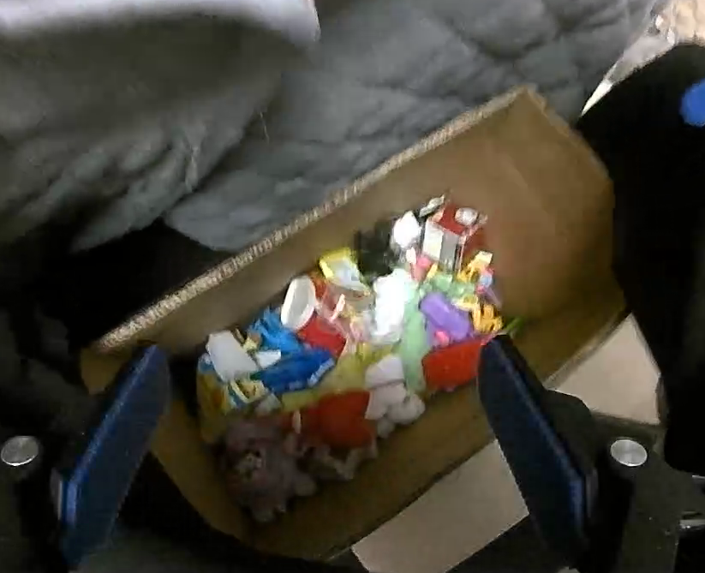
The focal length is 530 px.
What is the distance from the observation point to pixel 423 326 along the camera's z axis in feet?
1.810

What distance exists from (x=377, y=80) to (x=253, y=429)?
1.215 feet

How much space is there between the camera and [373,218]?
0.493 meters

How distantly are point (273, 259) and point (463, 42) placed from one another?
0.716 feet

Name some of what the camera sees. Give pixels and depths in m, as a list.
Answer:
- grey quilted blanket (451,3): 0.203 m
- brown cardboard box (546,192): 0.439 m

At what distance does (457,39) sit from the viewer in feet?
0.796

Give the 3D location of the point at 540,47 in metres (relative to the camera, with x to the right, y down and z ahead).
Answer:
(0.125, -0.152, 0.303)

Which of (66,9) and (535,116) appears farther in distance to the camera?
(535,116)

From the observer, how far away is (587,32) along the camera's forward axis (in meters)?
0.301

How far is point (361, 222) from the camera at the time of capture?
1.567ft

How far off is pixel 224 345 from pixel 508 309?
1.032ft

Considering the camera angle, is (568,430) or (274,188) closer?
(568,430)

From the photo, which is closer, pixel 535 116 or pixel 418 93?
pixel 418 93

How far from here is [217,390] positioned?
1.660 ft

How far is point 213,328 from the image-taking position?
490 mm

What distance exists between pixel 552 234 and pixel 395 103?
0.813 ft

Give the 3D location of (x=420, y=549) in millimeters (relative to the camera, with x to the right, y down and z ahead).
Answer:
(76, 292, 529)

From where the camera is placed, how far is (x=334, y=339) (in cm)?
52.8
